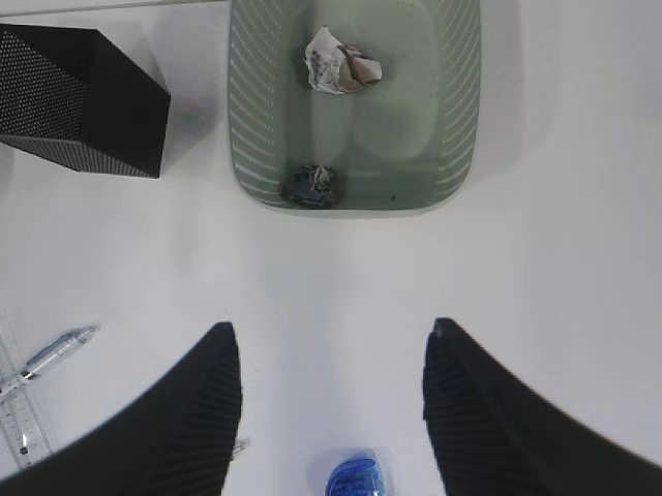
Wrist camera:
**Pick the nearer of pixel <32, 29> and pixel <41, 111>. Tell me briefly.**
Looking at pixel <32, 29> and pixel <41, 111>, the camera sits closer to pixel <32, 29>.

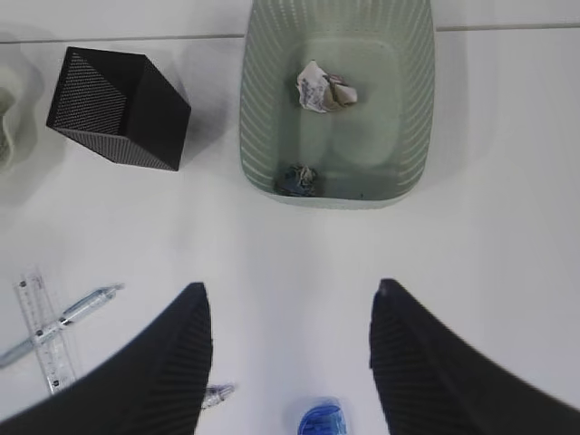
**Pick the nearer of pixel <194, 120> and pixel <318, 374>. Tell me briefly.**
Looking at pixel <194, 120> and pixel <318, 374>, the camera sits closer to pixel <318, 374>.

